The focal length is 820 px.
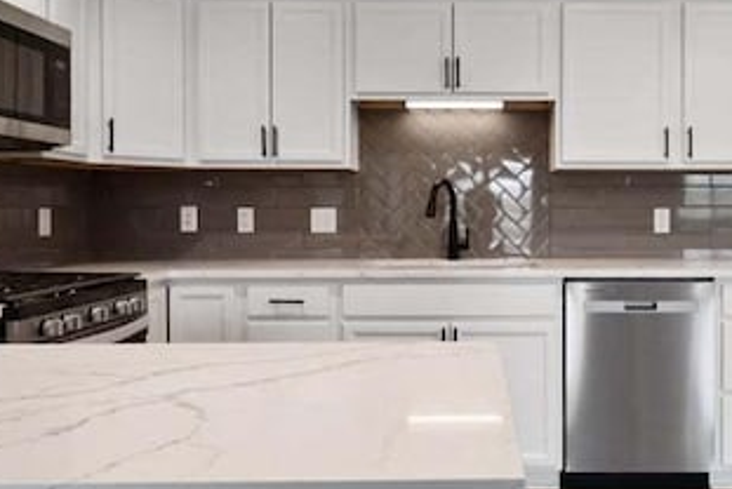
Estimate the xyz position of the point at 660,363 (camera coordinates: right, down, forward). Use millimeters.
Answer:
(1225, 496, 3303)

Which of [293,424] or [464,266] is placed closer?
[293,424]

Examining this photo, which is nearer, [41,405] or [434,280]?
[41,405]

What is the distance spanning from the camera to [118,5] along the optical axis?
3564mm

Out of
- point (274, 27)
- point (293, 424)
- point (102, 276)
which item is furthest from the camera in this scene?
point (274, 27)

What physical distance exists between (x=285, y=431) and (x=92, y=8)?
9.48 feet

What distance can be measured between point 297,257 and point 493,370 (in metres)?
2.79

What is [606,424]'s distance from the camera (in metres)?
3.34

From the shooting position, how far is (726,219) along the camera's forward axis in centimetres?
383

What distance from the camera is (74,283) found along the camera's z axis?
2.83 m

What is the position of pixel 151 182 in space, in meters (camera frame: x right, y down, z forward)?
(-1.03, -0.31, 4.18)

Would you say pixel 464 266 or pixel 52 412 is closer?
pixel 52 412

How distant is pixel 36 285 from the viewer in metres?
2.76

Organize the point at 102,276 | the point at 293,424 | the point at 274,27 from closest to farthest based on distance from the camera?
1. the point at 293,424
2. the point at 102,276
3. the point at 274,27

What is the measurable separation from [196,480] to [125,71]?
299 centimetres

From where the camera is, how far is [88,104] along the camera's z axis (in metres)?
3.45

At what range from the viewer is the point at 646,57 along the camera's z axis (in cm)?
354

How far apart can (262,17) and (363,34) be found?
458mm

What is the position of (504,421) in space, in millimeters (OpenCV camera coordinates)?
(181, 229, 1050)

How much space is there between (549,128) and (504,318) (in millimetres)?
1064

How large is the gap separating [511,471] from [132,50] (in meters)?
3.14

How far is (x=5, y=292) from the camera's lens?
8.37 ft

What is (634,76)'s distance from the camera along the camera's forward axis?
355 cm
